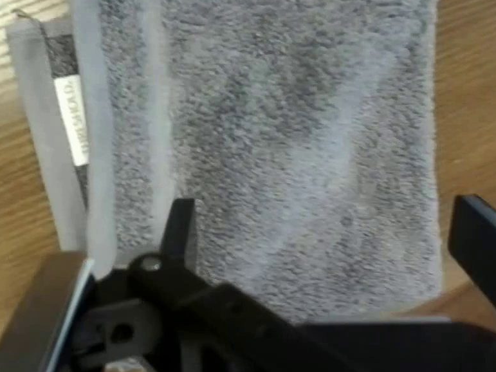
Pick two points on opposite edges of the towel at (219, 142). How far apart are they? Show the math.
Actual size ≈ 16.9 cm
Edges: (89, 152), (433, 128)
Apparent size = √((433 - 89)² + (152 - 128)²) = 345 px
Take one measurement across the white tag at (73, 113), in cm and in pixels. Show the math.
Actual size ≈ 4.0 cm
Edges: (66, 77), (84, 164)
Apparent size = √((84 - 66)² + (164 - 77)²) = 89 px
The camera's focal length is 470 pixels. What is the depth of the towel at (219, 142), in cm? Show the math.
Depth = focal length · actual size / apparent size = 470 · 16.9 / 345 = 23.0 cm
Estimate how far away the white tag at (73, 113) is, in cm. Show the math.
Depth = focal length · actual size / apparent size = 470 · 4.0 / 89 = 21.1 cm
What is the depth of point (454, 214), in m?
0.160
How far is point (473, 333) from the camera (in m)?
0.092
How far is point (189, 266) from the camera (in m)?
0.134
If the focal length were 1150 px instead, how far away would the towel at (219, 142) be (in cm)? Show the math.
Depth = focal length · actual size / apparent size = 1150 · 16.9 / 345 = 56.3 cm
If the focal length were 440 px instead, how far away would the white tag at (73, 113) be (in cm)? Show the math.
Depth = focal length · actual size / apparent size = 440 · 4.0 / 89 = 19.8 cm
